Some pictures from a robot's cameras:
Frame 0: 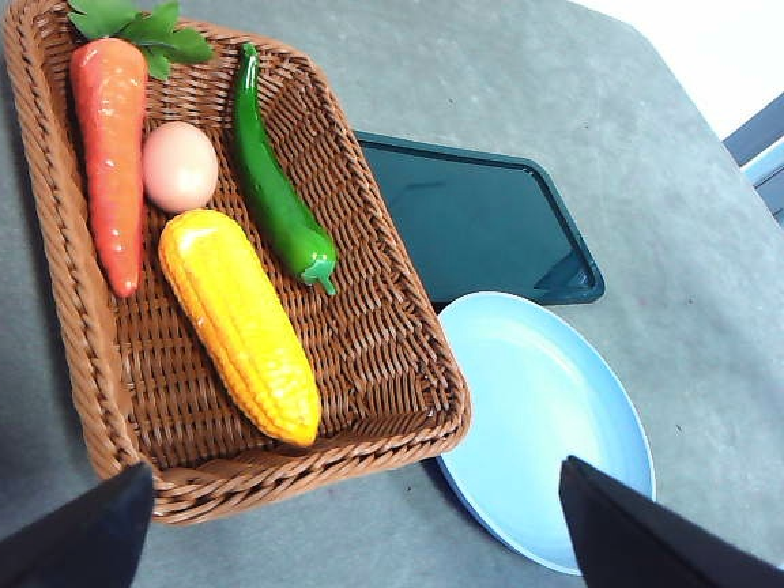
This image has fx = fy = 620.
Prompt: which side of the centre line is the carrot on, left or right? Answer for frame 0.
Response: left

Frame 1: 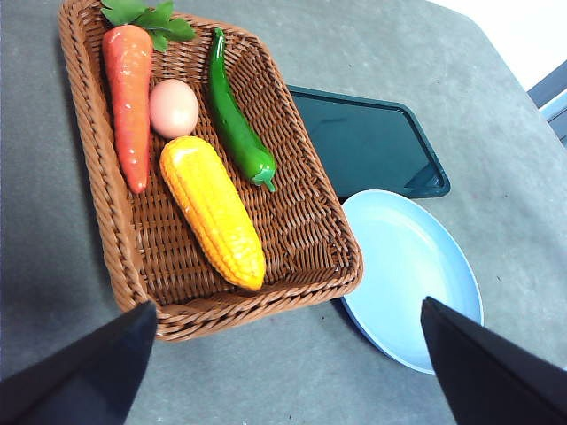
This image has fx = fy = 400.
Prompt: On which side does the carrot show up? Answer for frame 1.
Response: left

